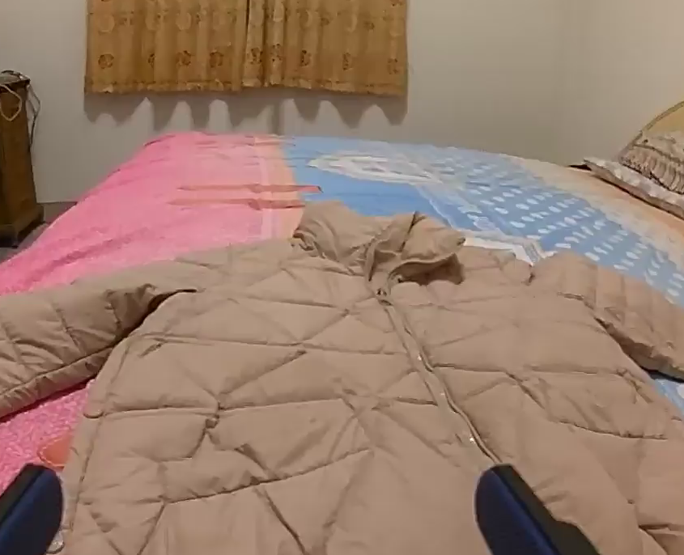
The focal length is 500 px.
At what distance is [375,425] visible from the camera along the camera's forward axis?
30.3 cm

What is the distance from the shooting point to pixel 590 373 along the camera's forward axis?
36.2 cm

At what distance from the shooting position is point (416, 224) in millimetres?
657

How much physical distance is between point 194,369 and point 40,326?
0.468 feet

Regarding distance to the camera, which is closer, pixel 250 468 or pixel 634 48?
pixel 250 468

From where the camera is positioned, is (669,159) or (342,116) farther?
(342,116)

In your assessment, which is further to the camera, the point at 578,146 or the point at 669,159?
the point at 578,146

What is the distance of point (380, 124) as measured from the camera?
7.499 feet

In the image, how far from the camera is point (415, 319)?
1.548ft

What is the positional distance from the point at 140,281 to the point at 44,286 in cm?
18.5

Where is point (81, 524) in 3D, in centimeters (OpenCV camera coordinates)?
(-13.6, 13.1, 21.2)

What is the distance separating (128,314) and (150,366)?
8.1 cm

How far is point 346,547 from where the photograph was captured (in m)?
0.22

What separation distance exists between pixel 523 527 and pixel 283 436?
221 millimetres

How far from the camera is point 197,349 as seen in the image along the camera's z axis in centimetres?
36.2

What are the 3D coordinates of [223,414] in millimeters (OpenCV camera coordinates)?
(-77, 90, 308)

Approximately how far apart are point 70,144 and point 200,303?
2.22m

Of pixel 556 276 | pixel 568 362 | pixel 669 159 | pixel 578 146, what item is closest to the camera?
pixel 568 362

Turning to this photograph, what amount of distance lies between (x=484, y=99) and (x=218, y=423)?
2.35m

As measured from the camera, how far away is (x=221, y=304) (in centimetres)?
43.6

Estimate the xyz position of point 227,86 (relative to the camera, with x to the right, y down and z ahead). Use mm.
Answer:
(-488, -874, 2085)

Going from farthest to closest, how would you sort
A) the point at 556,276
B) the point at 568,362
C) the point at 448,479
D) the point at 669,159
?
the point at 669,159
the point at 556,276
the point at 568,362
the point at 448,479

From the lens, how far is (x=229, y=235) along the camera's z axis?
0.69m
